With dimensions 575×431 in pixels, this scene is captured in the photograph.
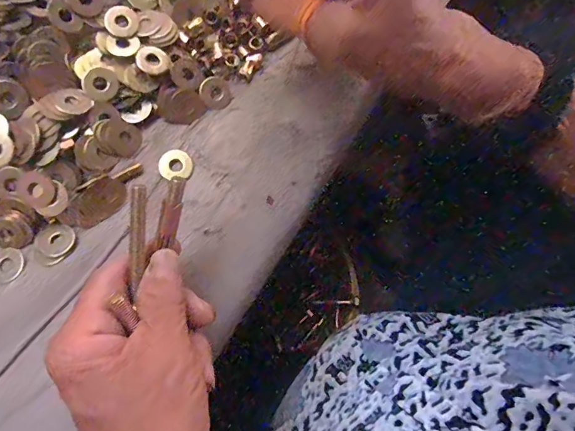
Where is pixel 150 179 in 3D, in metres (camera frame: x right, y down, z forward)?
(-0.087, -0.023, 0.247)

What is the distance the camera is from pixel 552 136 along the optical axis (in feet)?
0.949

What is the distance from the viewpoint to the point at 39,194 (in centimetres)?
22.1

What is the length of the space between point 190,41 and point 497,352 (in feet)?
0.880

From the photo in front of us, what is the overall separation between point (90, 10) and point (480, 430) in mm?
320

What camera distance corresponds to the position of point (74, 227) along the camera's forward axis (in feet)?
0.756

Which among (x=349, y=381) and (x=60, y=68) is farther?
(x=349, y=381)

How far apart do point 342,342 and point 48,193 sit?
0.756 ft

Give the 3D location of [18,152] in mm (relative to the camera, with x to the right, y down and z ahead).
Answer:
(-154, -36, 214)

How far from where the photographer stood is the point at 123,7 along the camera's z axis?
24.5 cm

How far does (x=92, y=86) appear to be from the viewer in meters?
0.235

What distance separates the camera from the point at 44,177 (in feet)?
0.725

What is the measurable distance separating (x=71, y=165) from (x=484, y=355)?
0.269 metres

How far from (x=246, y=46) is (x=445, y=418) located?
0.822 feet

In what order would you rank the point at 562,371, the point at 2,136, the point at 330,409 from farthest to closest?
the point at 330,409
the point at 562,371
the point at 2,136

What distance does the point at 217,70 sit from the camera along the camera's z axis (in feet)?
0.868

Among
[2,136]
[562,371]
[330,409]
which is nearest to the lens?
[2,136]

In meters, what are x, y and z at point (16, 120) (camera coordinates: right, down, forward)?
(-0.156, -0.055, 0.215)

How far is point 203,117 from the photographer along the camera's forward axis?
26.4 centimetres

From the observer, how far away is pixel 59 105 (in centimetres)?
22.1

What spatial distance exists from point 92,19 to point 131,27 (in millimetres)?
24

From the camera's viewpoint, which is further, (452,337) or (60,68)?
(452,337)

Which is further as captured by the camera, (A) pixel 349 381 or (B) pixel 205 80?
(A) pixel 349 381
